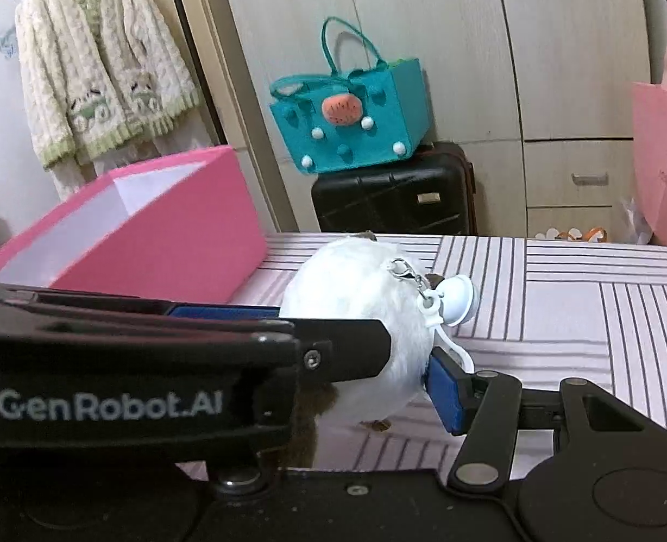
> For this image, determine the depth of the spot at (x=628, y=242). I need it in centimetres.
77.4 centimeters
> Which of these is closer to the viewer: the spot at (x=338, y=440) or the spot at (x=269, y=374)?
The spot at (x=269, y=374)
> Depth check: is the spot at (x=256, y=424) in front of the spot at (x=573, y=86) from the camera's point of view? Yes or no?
Yes
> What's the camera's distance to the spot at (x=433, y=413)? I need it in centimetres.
19.7 centimeters
